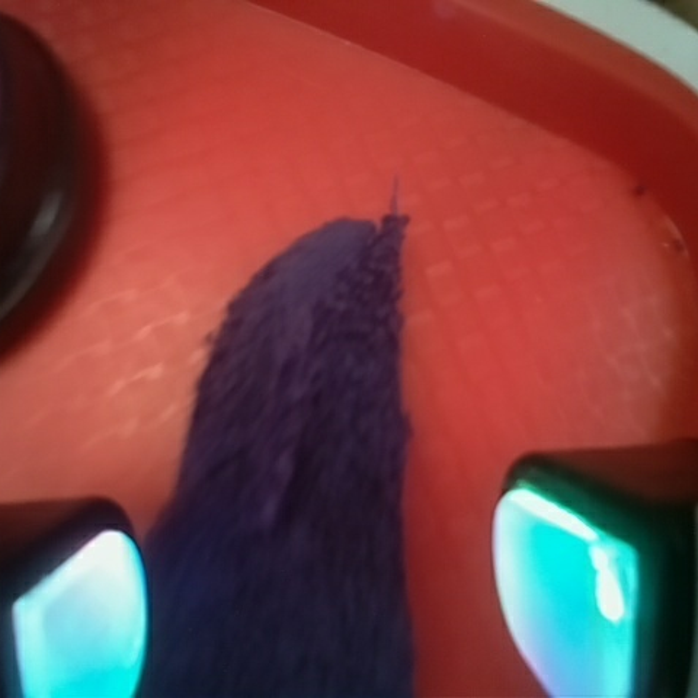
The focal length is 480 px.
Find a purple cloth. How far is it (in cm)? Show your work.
Pixel: (274, 546)
Edges: (185, 456), (404, 456)
Apparent span = 404 − 185 = 219 px
Actual span ≈ 4.0 cm
Depth = focal length × actual span / apparent span = 480 × 4.0 / 219 = 8.8 cm
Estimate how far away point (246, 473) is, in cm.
8.2
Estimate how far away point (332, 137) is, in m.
0.105
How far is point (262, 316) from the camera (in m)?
0.090
